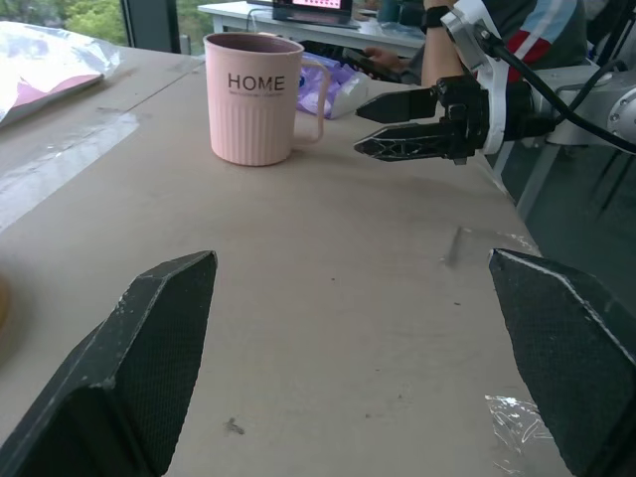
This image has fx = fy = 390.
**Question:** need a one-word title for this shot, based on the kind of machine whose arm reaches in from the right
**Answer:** Robot

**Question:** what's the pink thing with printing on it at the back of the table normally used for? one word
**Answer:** Drinking

**Question:** Is the spot at pixel (x=143, y=248) nearer to the camera than the mug @ (x=254, y=98), or the other way round?
**Answer:** The spot at pixel (x=143, y=248).

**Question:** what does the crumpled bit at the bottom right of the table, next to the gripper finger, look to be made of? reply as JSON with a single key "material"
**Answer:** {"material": "clear plastic"}

